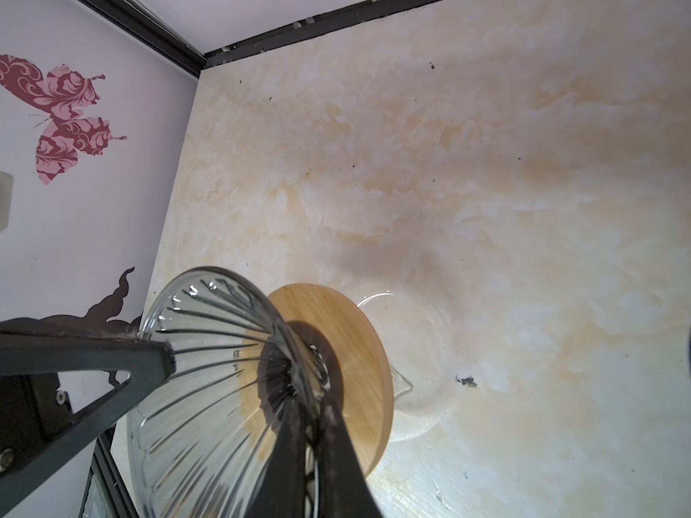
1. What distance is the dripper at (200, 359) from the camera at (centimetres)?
It's roughly 14.1cm from the lens.
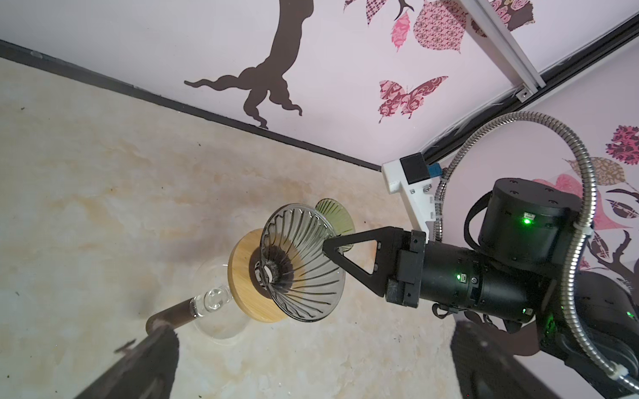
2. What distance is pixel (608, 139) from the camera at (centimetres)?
It's roughly 63.8cm from the lens.
